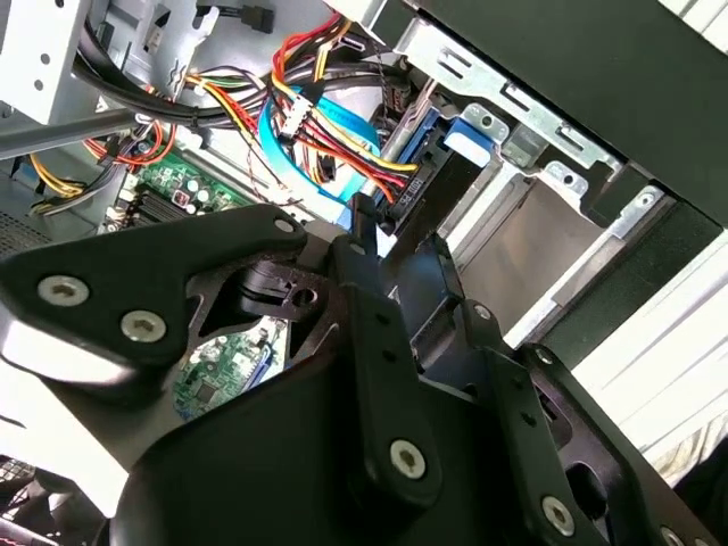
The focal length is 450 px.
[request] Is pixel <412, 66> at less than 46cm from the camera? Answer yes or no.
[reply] Yes.
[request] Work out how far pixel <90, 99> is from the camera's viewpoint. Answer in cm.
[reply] 24.2cm.
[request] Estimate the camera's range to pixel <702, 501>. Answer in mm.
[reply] 624mm.
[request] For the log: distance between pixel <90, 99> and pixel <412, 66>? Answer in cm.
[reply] 17.8cm.
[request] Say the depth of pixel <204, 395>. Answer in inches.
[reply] 16.0in.
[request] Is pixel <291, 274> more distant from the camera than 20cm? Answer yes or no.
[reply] No.
